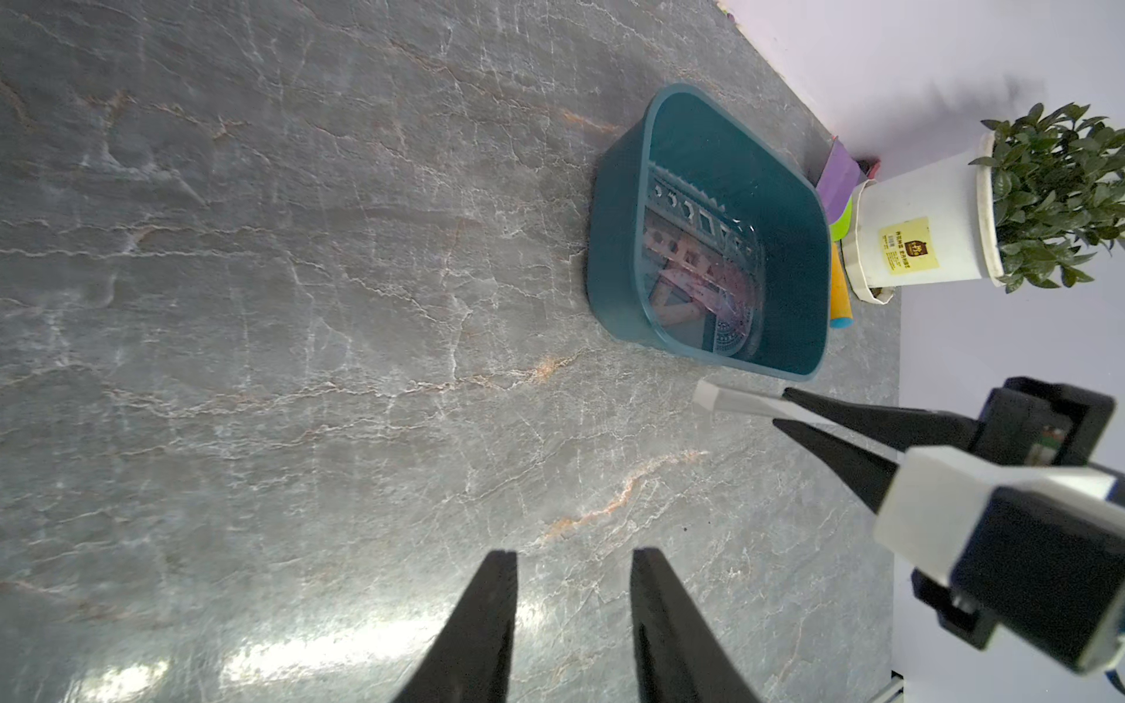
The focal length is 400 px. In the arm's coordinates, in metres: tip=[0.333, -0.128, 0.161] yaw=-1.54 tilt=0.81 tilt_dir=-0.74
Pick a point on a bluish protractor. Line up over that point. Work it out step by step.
Bluish protractor: at (730, 332)
Going straight down, the gripper lands at: (407, 466)
Error right in the image ~ 0.285 m
Error up in the image ~ 0.083 m
Image right, in the arm's axes = (cos(yaw), sin(yaw)) = (cos(-1.54), sin(-1.54)) = (0.031, -1.000)
Image up, in the arm's axes = (-sin(yaw), cos(yaw)) = (1.000, 0.031)
Move = error right * image right + error up * image up = 0.285 * (0.031, -1.000) + 0.083 * (1.000, 0.031) = (0.092, -0.282) m
Target = tip + move = (0.333, -0.128) + (0.092, -0.282) = (0.425, -0.410) m
Length of the move = sqrt(0.092**2 + (-0.282)**2) = 0.297 m
Lined up already (within 0.02 m)? 0.297 >= 0.02, so no
